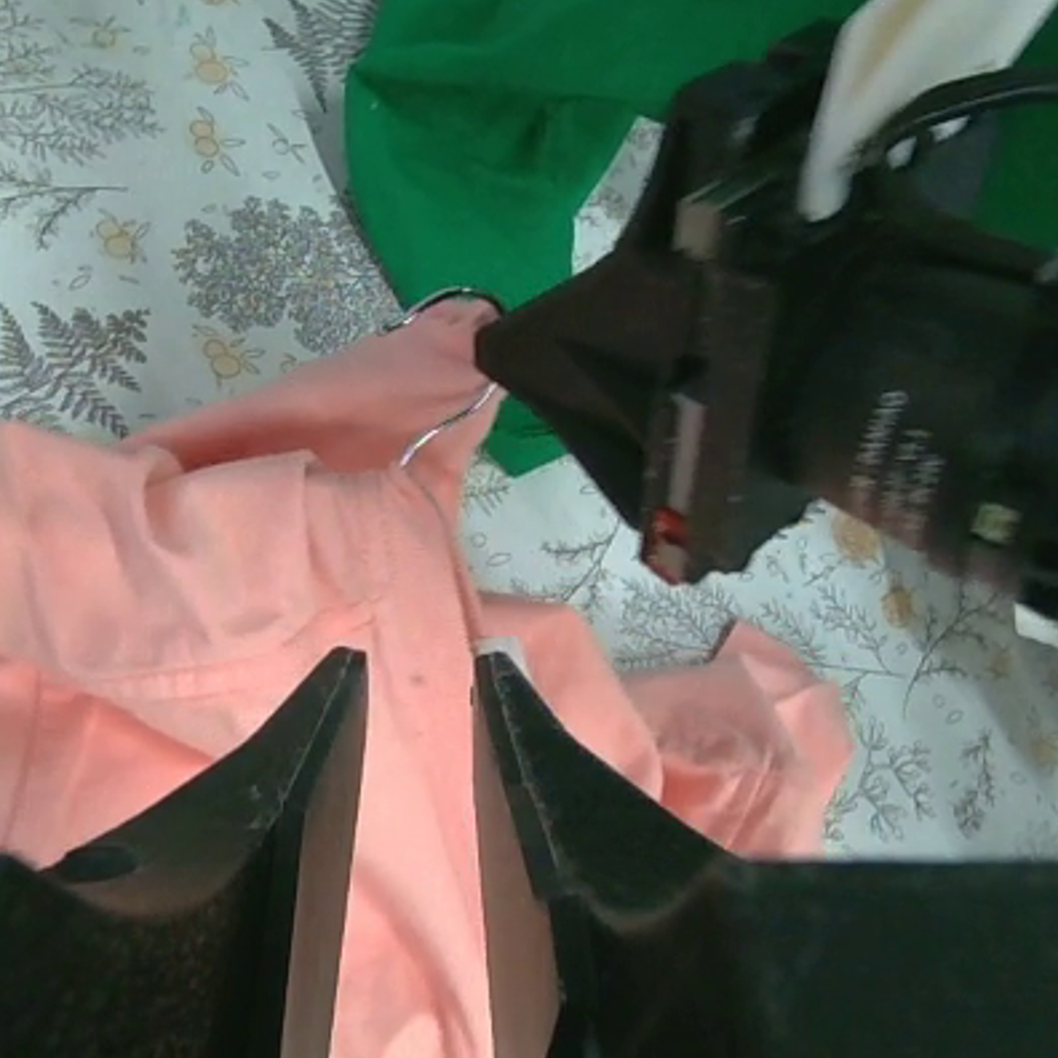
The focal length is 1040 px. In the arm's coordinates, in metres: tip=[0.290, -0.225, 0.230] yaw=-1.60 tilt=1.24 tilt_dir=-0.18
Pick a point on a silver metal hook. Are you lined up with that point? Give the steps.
Silver metal hook: pixel (410, 455)
Going straight down, the gripper lands at: (147, 800)
Offset right in the picture ≈ 0.045 m
Offset up in the picture ≈ 0.085 m
Picture right, in the arm's axes = (cos(yaw), sin(yaw)) = (cos(-1.60), sin(-1.60)) = (-0.029, -1.000)
Picture up, in the arm's axes = (-sin(yaw), cos(yaw)) = (1.000, -0.029)
Move = offset right × picture right + offset up × picture up = 0.045 × (-0.029, -1.000) + 0.085 × (1.000, -0.029) = (0.084, -0.047) m
Target = tip + move = (0.290, -0.225) + (0.084, -0.047) = (0.374, -0.272) m
Length of the move = √(0.084² + (-0.047)²) = 0.096 m
Lined up (within 0.02 m)? 0.096 ≥ 0.02, so no
